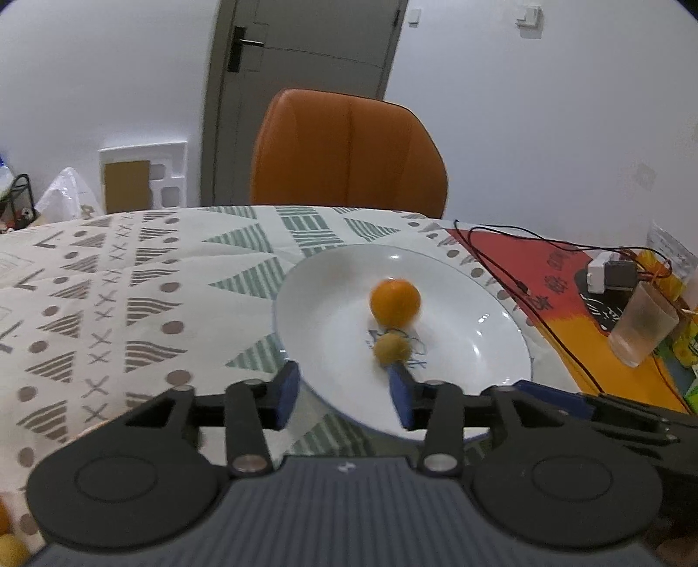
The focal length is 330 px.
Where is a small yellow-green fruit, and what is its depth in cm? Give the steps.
Location: (391, 347)
Opposite edges: (373, 352), (409, 343)
Size in the image = √((409 - 373)² + (352 - 343)²) = 37 px
True size ≈ 2.5 cm
Distance from the camera = focal length × true size / size in the image = 330 × 2.5 / 37 = 22.3 cm
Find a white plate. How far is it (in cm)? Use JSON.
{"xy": [466, 341], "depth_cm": 27.3}
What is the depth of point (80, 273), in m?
0.24
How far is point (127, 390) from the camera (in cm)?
16.9
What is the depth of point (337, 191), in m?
0.69
